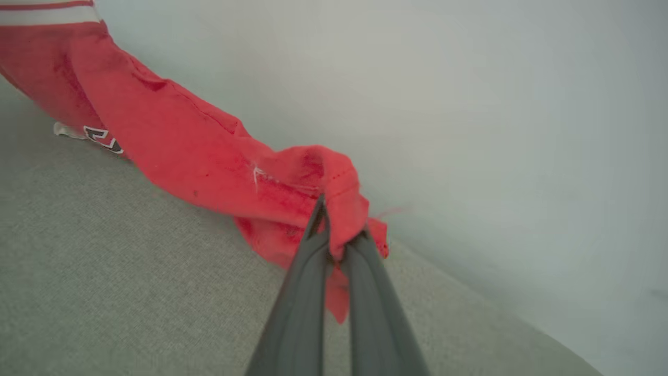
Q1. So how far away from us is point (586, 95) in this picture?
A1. It's about 9.4 inches away.

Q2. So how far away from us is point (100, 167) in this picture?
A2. It's about 9.7 inches away.

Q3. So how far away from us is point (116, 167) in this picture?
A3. It's about 10.0 inches away.

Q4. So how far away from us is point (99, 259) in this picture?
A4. It's about 7.7 inches away.

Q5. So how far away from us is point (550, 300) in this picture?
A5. It's about 15.9 inches away.

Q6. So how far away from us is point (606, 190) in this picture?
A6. It's about 10.9 inches away.

